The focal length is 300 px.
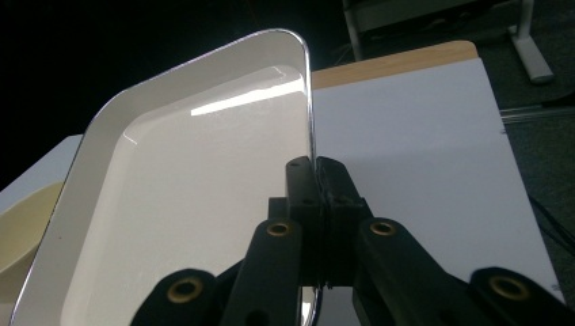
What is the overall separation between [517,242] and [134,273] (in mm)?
227

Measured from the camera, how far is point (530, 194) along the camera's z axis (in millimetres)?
869

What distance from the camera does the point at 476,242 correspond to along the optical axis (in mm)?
179

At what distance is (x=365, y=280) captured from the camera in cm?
6.9

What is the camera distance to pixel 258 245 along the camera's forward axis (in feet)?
0.21

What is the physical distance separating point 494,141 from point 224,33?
1.73 m

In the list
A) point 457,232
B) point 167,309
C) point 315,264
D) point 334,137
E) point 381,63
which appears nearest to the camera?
point 167,309

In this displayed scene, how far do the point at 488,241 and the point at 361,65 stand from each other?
0.33 meters

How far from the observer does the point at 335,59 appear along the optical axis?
1.88 metres

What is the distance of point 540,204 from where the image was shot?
83.9cm

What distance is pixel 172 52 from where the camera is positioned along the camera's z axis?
58.80 inches

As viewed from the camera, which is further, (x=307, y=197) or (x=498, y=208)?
(x=498, y=208)

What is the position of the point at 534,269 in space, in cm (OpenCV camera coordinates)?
(13.4, 5.8, 15.8)

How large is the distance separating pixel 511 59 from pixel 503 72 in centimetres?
11.4

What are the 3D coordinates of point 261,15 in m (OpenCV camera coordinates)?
(-0.160, -0.911, 1.818)

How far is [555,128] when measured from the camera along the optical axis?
3.282 ft

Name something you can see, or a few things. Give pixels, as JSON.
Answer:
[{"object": "white dish", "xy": [183, 177]}]

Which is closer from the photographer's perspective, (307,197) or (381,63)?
(307,197)
